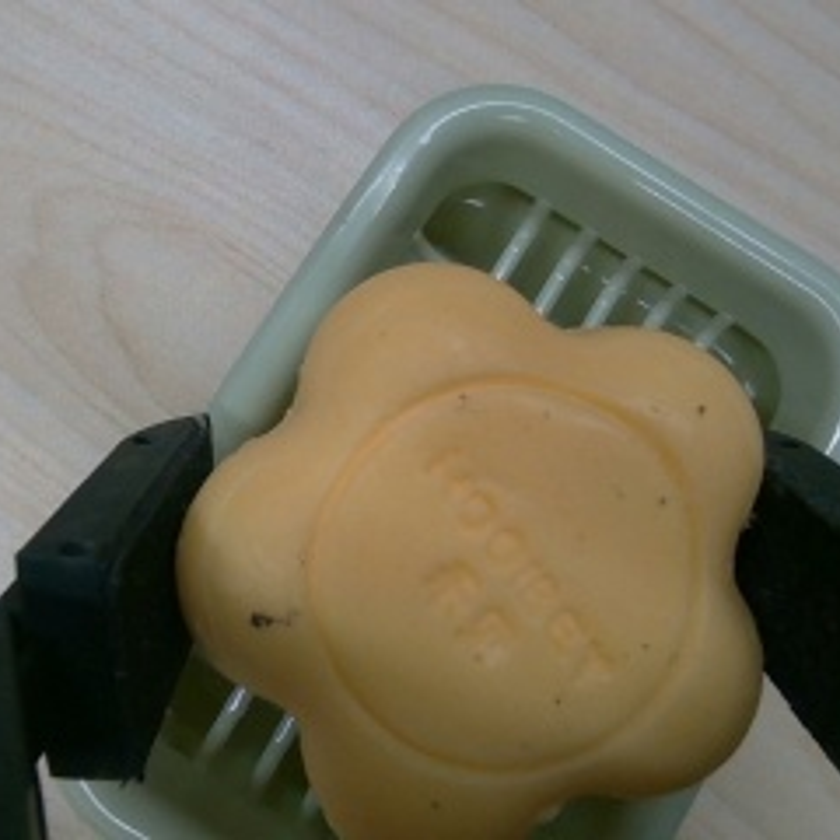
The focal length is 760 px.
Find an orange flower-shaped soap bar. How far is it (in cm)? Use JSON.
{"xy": [456, 551], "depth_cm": 7.2}
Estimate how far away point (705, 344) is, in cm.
13.3
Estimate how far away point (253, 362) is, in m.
0.107
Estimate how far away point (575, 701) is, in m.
0.071
